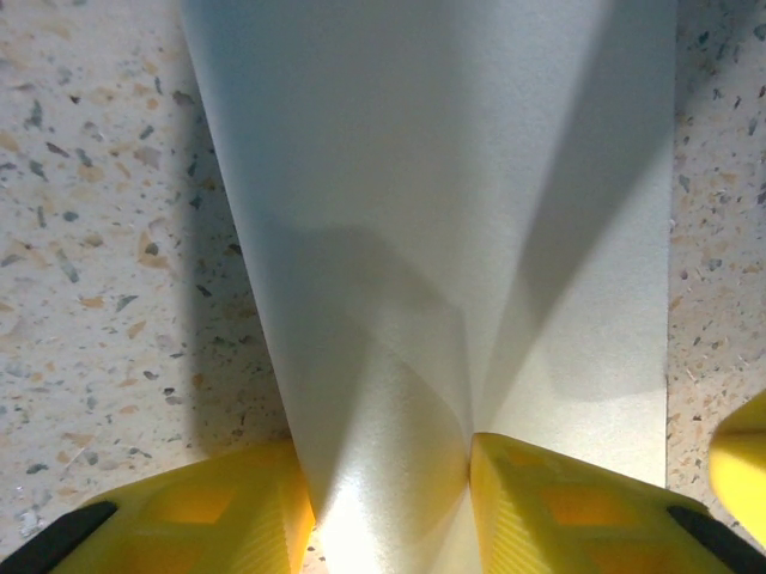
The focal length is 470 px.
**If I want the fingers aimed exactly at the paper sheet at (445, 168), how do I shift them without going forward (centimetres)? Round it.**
1 centimeter right, 5 centimeters up.

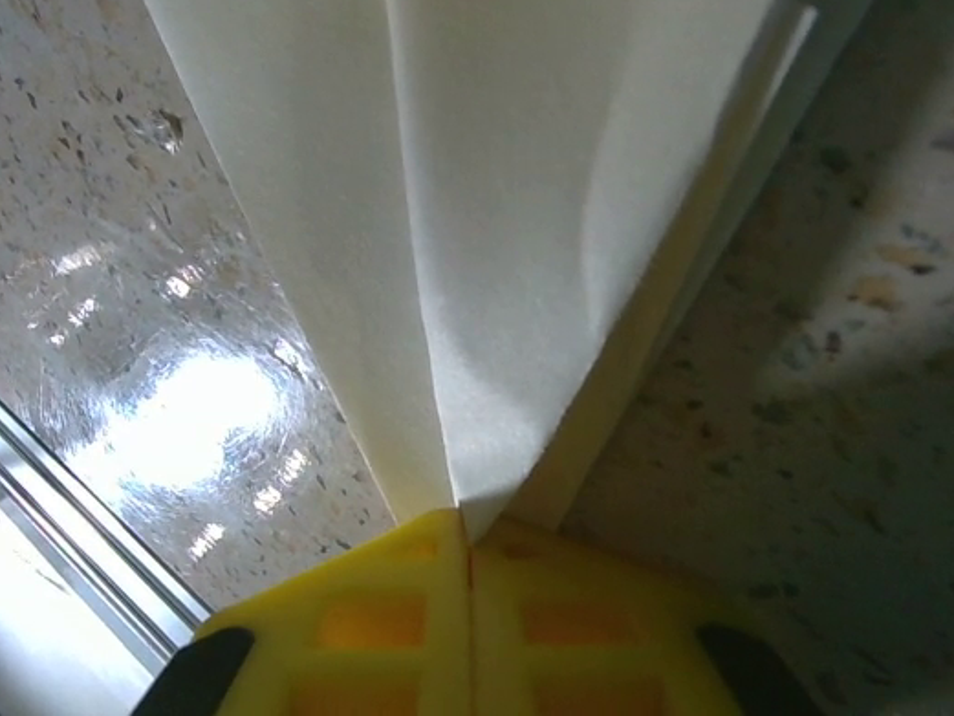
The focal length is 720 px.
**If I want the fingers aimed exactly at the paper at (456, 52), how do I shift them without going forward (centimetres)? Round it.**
0 centimeters left, 6 centimeters up.

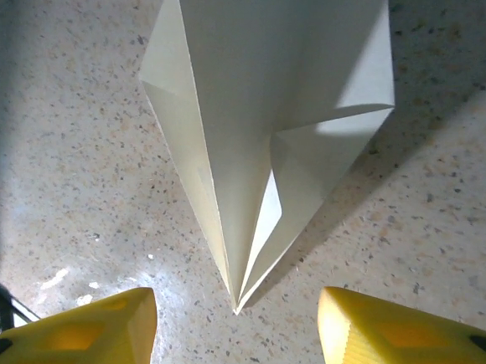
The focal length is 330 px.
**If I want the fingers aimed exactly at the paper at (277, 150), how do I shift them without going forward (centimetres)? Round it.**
2 centimeters right, 3 centimeters up.

